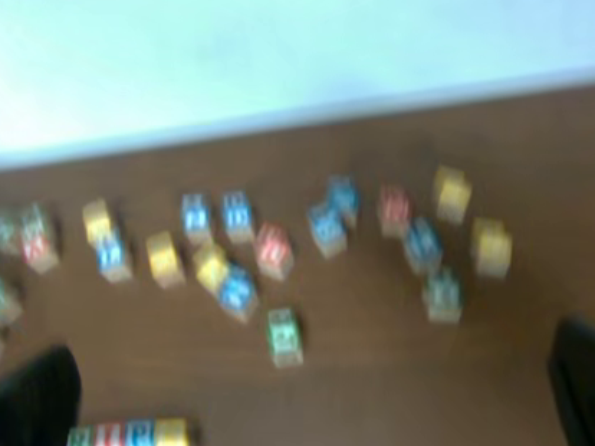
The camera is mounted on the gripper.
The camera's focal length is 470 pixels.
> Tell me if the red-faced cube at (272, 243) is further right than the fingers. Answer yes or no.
no
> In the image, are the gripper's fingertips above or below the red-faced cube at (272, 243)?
below
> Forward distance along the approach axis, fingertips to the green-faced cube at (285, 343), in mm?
288 millimeters
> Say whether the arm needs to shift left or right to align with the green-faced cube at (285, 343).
left
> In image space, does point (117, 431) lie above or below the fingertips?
below
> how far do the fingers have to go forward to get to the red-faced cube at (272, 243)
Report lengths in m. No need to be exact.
0.39 meters
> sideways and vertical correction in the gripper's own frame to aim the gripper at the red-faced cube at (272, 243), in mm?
33 millimeters left, then 196 millimeters down
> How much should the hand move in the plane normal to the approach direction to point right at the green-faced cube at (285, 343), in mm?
15 millimeters left, then 251 millimeters down
